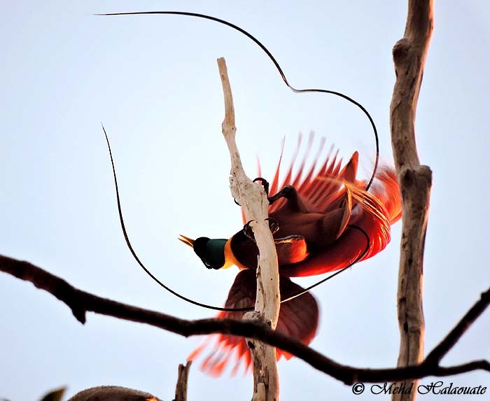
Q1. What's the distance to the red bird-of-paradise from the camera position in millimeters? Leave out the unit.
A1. 1293

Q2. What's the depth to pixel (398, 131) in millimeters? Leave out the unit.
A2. 1063

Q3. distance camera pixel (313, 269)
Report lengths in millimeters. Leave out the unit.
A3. 1320

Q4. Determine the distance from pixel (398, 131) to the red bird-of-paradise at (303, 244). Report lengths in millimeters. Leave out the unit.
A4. 274

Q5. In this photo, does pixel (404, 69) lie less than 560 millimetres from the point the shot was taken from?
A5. No.

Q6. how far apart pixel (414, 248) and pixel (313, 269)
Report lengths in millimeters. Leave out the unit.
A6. 318

